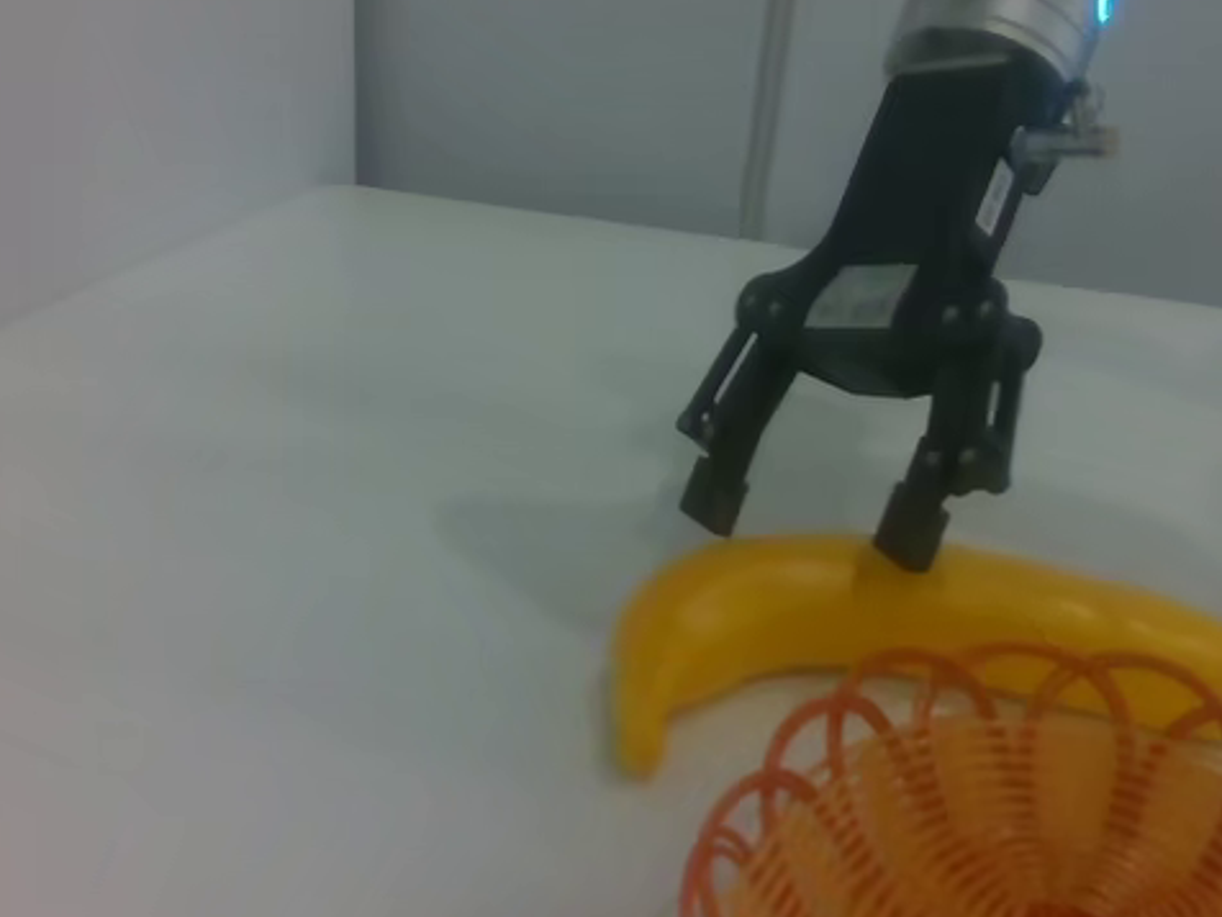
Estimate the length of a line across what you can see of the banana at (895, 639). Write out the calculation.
True size ≈ 16.1 cm
Edges: (609, 666), (1202, 611)
Apparent size = √((1202 - 609)² + (666 - 611)²) = 596 px
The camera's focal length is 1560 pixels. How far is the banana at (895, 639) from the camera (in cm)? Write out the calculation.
Depth = focal length · true size / apparent size = 1560 · 16.1 / 596 = 42.1 cm
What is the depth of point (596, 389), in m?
0.62
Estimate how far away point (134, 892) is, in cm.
33.2
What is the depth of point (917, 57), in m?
0.44
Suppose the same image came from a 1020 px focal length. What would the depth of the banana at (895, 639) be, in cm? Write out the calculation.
Depth = focal length · true size / apparent size = 1020 · 16.1 / 596 = 27.6 cm
